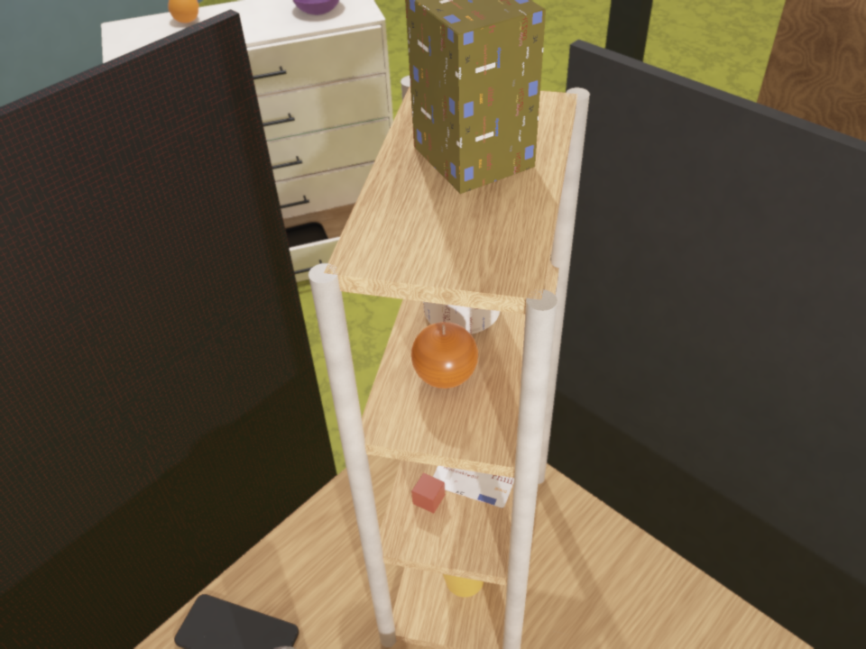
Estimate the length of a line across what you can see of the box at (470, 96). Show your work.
True size ≈ 10.0 cm
Opposite edges: (410, 96), (539, 96)
Size in pixels = 539 - 410 = 129 px
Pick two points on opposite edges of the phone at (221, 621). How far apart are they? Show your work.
True size ≈ 12.9 cm
Opposite edges: (183, 621), (286, 621)
Size in pixels = 286 - 183 = 103 px
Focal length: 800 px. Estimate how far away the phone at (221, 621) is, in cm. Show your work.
Distance from the camera = focal length · true size / size in pixels = 800 · 12.9 / 103 = 100.2 cm
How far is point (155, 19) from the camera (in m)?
2.210
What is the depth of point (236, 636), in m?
0.982
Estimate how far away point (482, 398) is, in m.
0.720
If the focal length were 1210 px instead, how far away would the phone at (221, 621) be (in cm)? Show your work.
Distance from the camera = focal length · true size / size in pixels = 1210 · 12.9 / 103 = 151.5 cm
